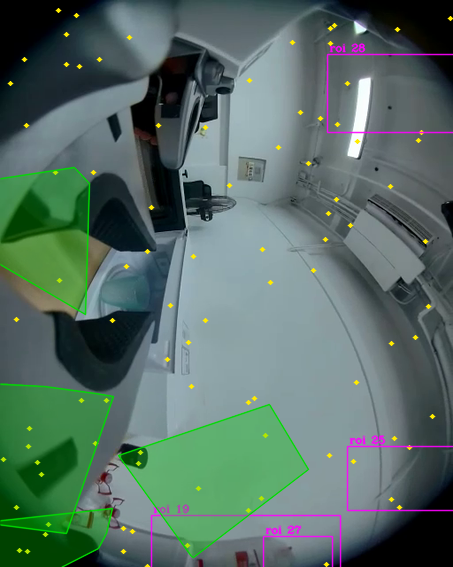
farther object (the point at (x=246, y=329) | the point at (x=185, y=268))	point at (x=246, y=329)
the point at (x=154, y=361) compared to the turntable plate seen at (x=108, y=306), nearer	point at (x=154, y=361)
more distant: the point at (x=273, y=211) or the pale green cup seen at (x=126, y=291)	point at (x=273, y=211)
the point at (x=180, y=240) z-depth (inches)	13.1
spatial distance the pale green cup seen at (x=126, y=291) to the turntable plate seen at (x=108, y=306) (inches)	3.8
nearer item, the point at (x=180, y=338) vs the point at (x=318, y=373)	point at (x=180, y=338)
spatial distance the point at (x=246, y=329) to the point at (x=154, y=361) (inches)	29.5
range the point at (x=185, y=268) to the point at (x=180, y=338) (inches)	5.7
